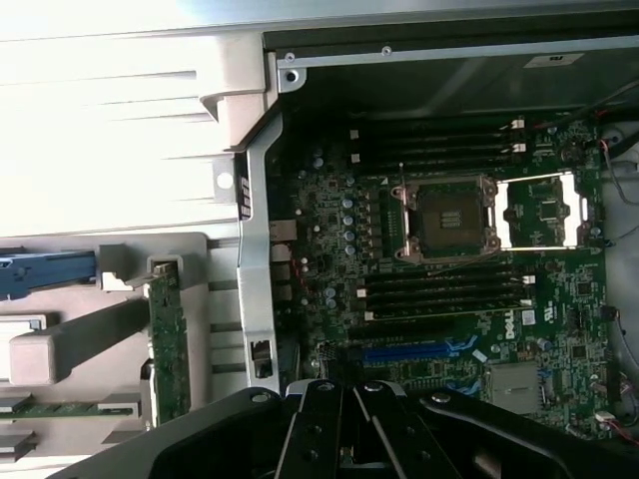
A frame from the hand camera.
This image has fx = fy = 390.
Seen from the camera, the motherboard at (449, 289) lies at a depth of 13.8 inches.
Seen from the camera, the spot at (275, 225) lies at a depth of 12.7 inches.
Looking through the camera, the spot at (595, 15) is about 8.2 inches away.
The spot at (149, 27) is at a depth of 14.2 inches.
